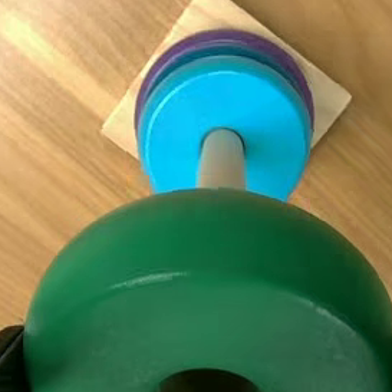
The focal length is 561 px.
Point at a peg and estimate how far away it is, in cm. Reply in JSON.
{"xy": [222, 158], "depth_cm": 17.8}
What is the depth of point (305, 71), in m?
0.249
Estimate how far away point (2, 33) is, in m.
0.266
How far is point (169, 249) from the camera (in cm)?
7.6
